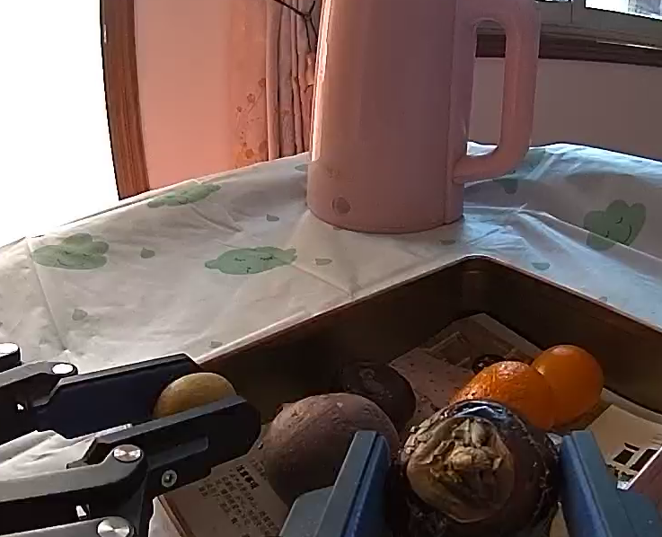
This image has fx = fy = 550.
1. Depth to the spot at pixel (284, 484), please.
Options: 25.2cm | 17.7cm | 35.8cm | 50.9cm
17.7cm
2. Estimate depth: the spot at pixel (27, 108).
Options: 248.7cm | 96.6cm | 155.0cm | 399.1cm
96.6cm
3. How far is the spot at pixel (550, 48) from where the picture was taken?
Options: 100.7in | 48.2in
48.2in
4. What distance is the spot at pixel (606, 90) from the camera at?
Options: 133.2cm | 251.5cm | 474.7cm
133.2cm
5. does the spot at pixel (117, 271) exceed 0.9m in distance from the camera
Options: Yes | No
No
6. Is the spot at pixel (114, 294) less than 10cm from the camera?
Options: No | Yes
No
